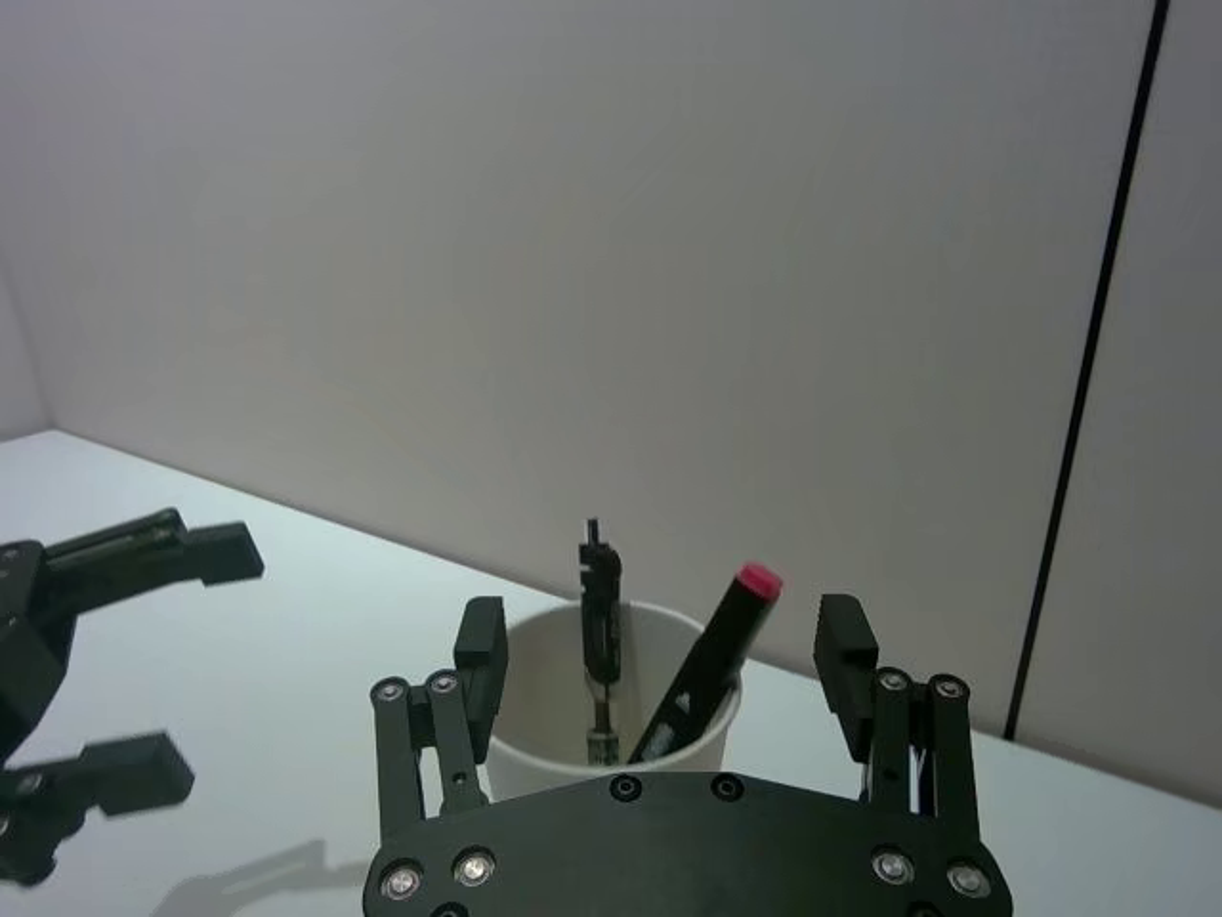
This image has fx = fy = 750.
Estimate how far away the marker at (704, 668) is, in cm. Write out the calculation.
Actual span: about 1.6 cm
Opposite edges: (686, 657), (732, 685)
Span in the image = sqrt((732 - 686)^2 + (685 - 657)^2) = 54 px
Depth = focal length * actual span / span in the image = 750 * 1.6 / 54 = 22.2 cm
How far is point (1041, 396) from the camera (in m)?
0.315
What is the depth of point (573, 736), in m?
0.283
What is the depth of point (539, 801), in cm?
11.8
